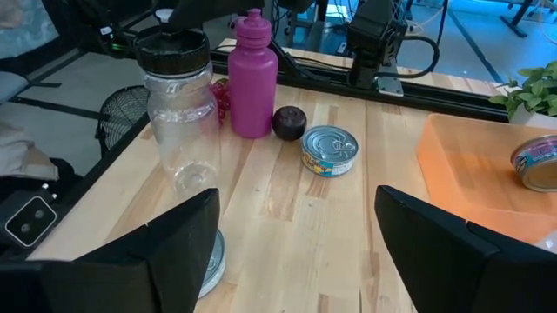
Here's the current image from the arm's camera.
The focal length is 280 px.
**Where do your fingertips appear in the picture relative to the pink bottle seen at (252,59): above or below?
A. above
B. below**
B

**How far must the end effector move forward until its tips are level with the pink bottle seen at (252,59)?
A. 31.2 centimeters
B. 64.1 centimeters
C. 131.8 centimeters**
A

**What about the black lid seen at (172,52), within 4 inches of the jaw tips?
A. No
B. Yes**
A

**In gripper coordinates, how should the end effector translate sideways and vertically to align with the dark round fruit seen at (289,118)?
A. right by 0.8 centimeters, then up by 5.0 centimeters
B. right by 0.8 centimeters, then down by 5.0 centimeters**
B

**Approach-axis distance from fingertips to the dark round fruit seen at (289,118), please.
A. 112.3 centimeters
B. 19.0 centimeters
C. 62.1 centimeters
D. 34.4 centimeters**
D

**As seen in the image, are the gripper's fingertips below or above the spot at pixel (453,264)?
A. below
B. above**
B

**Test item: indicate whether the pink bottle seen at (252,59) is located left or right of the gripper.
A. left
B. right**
A

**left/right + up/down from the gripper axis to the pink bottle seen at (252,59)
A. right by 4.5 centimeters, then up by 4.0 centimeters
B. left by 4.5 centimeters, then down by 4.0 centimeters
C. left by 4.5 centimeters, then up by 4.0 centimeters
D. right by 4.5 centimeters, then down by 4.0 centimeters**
C

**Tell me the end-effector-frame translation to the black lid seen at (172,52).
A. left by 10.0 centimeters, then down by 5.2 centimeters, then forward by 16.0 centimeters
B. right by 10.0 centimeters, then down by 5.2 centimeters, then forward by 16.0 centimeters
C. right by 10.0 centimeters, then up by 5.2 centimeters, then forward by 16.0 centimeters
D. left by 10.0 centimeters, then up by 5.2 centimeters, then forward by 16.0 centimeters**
D

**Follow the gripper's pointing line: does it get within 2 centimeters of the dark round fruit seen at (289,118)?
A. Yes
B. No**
B

